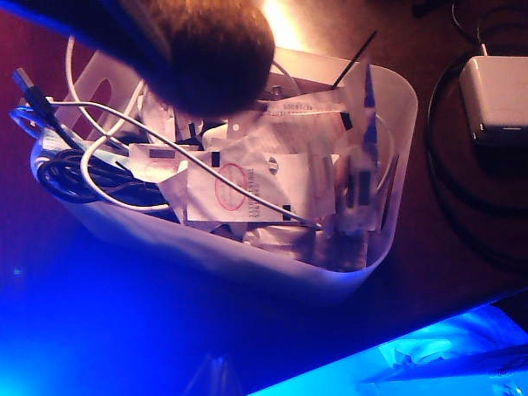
Forward distance along the gripper's pointing direction, fingertips to the white power adapter in cm? Leave out the unit.
28.2

sideways offset the white power adapter vs gripper
In cm, please. Leave out the unit. Positive means right.
20.5

